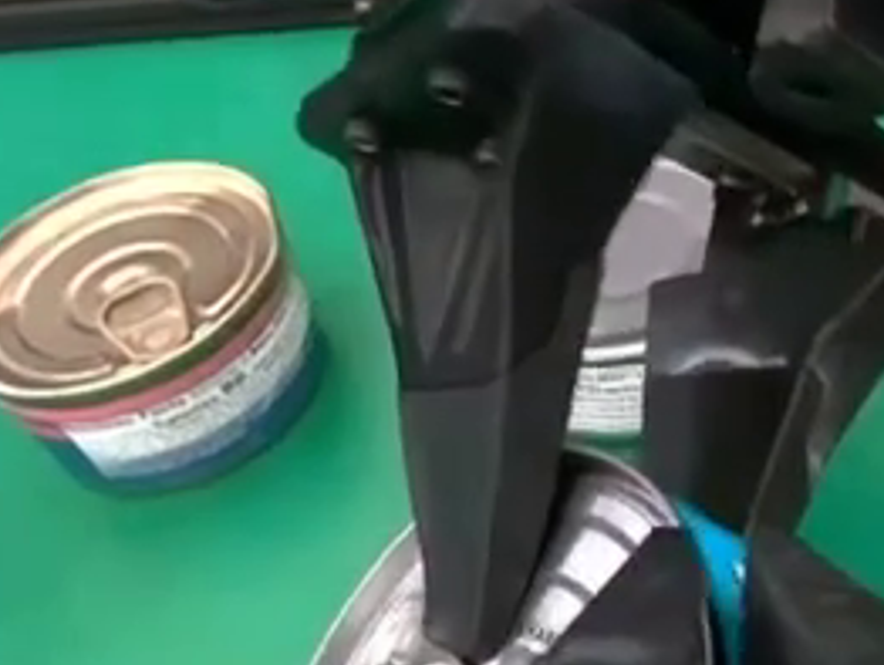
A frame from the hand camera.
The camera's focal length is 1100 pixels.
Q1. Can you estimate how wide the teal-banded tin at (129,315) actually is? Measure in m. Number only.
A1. 0.073

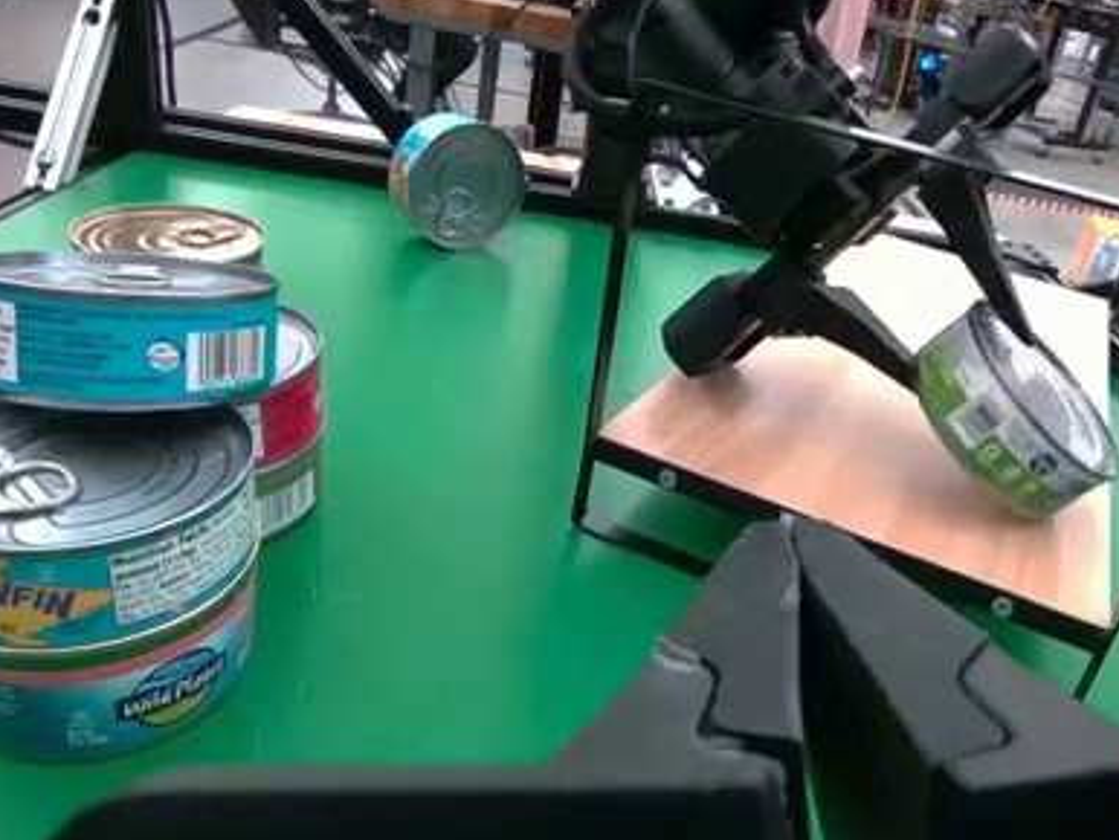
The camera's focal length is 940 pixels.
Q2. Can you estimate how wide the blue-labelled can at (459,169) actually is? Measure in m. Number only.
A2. 0.090

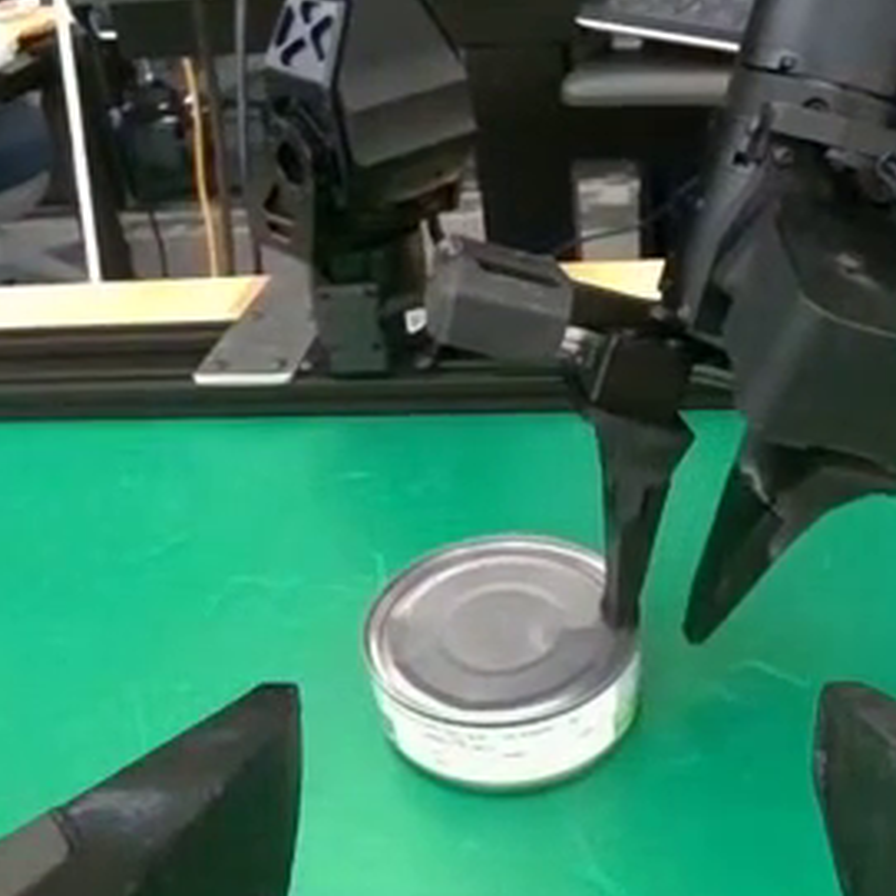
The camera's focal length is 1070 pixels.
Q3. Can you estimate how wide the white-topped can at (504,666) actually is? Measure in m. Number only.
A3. 0.071

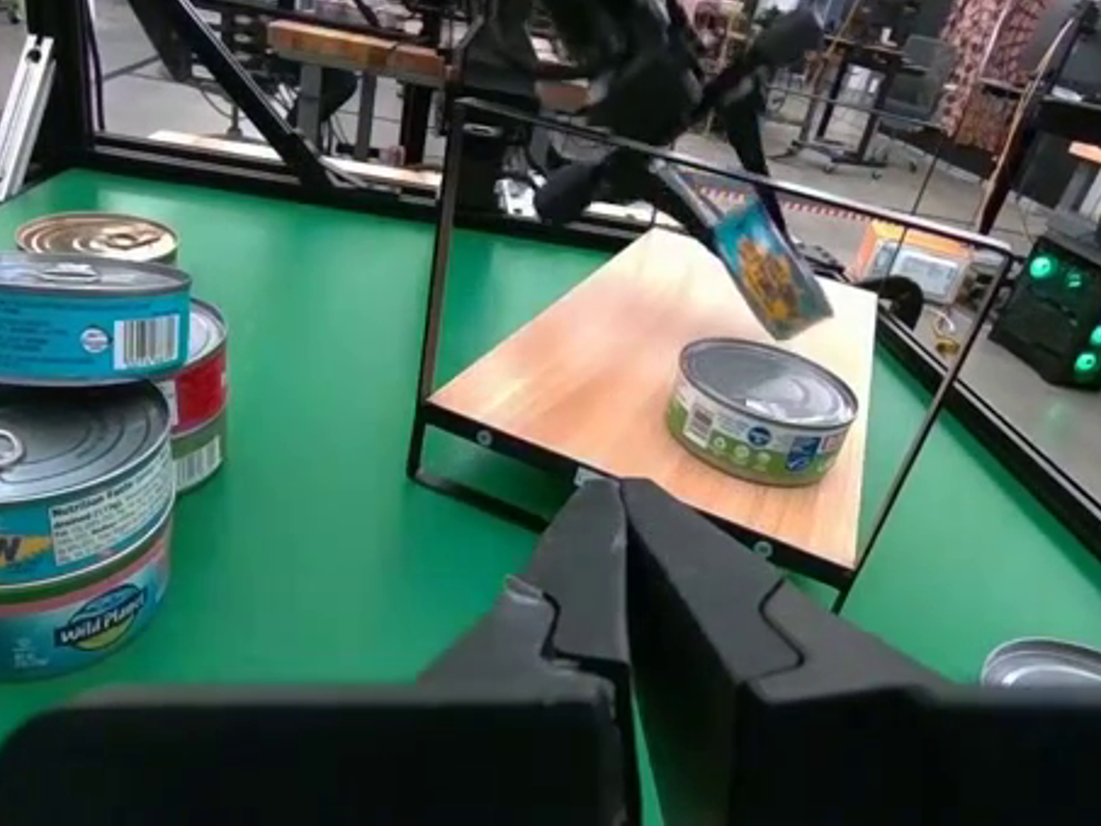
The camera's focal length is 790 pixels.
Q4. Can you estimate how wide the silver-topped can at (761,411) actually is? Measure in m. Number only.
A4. 0.076

